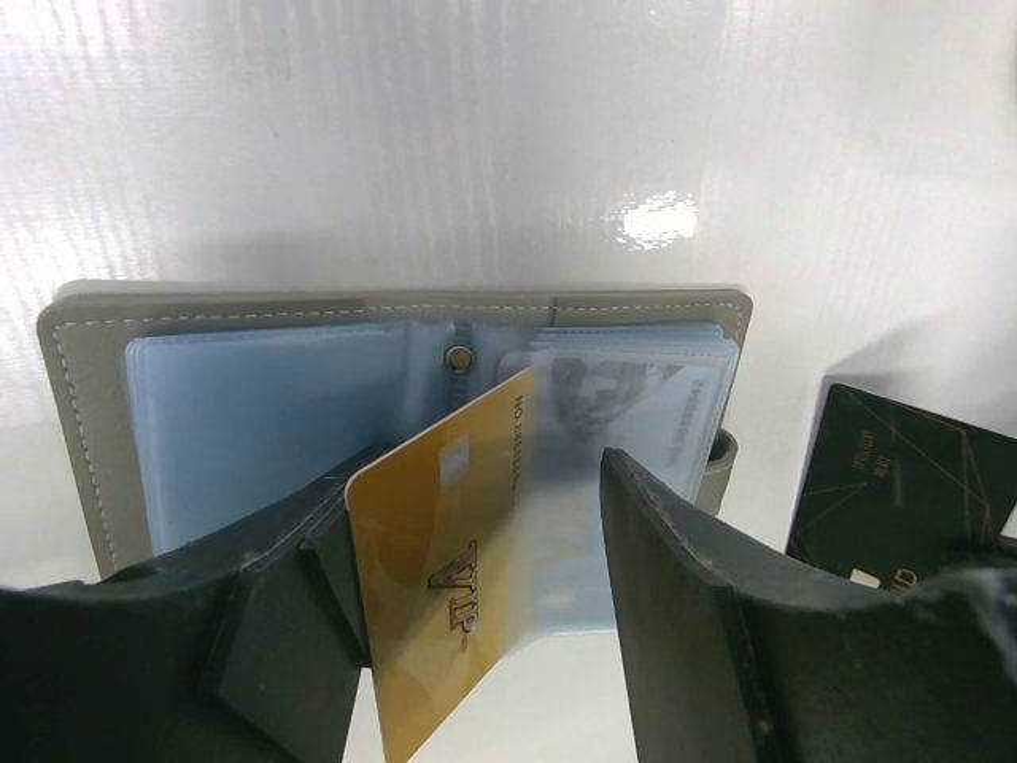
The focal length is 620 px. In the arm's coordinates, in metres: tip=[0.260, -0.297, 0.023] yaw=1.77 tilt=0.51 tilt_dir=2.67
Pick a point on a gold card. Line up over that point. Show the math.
Gold card: at (433, 504)
Where the gripper would land: (496, 455)
Offset right in the image ≈ -0.019 m
Offset up in the image ≈ 0.002 m
Image right, in the arm's axes = (cos(yaw), sin(yaw)) = (cos(1.77), sin(1.77)) = (-0.198, 0.980)
Image up, in the arm's axes = (-sin(yaw), cos(yaw)) = (-0.980, -0.198)
Move = offset right × image right + offset up × image up = -0.019 × (-0.198, 0.980) + 0.002 × (-0.980, -0.198) = (0.002, -0.019) m
Target = tip + move = (0.260, -0.297) + (0.002, -0.019) = (0.262, -0.316) m
Distance to move = √(0.002² + (-0.019)²) = 0.019 m
Already lined up (within 0.02 m)? 0.019 < 0.02, so yes
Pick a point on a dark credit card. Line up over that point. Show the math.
Dark credit card: at (909, 491)
Where the gripper would land: (496, 455)
Offset right in the image ≈ 0.124 m
Offset up in the image ≈ -0.031 m
Image right, in the arm's axes = (cos(yaw), sin(yaw)) = (cos(1.77), sin(1.77)) = (-0.198, 0.980)
Image up, in the arm's axes = (-sin(yaw), cos(yaw)) = (-0.980, -0.198)
Move = offset right × image right + offset up × image up = 0.124 × (-0.198, 0.980) + (-0.031) × (-0.980, -0.198) = (0.006, 0.128) m
Target = tip + move = (0.260, -0.297) + (0.006, 0.128) = (0.266, -0.169) m
Distance to move = √(0.006² + 0.128²) = 0.128 m
Already lined up (within 0.02 m)? 0.128 ≥ 0.02, so no
